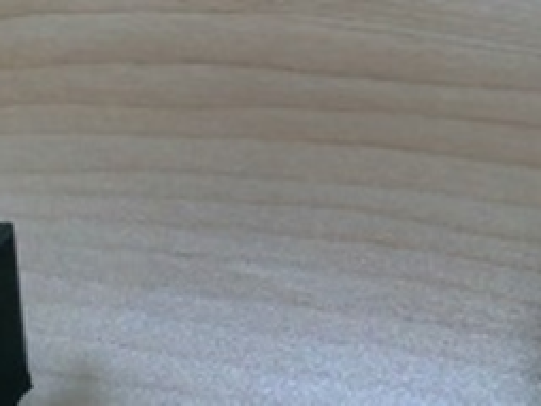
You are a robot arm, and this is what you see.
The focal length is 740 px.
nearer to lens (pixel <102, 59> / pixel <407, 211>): pixel <407, 211>
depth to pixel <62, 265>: 120 mm
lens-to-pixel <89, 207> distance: 125 mm
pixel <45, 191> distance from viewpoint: 127 mm
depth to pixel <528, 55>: 137 mm
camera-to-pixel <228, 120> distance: 133 mm
